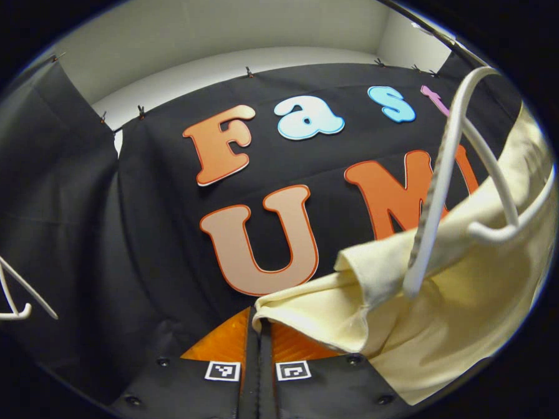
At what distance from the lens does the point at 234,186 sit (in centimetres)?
57.0

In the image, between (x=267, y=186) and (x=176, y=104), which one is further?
(x=176, y=104)

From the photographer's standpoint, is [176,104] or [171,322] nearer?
[171,322]

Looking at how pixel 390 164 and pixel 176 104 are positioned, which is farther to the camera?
pixel 176 104

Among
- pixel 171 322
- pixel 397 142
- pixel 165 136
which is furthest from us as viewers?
pixel 165 136

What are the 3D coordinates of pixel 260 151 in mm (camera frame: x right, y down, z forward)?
(-56, -204, 594)

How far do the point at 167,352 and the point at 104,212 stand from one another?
1.840 feet

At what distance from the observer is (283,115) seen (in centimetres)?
62.0

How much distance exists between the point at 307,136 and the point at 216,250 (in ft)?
1.579

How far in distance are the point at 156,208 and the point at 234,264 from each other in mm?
343

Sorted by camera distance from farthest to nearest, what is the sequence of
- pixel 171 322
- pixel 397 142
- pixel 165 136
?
pixel 165 136
pixel 397 142
pixel 171 322

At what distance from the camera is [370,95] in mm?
583

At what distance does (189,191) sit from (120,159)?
434 millimetres

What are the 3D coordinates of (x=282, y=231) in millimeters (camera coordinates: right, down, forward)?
(8, 67, 530)

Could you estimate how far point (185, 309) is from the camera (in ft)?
1.603

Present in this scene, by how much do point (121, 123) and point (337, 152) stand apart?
1.061 meters

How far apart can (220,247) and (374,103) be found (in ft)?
2.522

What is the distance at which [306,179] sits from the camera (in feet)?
1.838

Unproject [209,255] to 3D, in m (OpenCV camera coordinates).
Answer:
(-0.199, 0.150, 0.535)

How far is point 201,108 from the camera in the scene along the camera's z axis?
2.209 ft

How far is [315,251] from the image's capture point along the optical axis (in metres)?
0.511

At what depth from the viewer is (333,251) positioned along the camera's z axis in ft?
1.675

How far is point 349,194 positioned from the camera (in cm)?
53.7
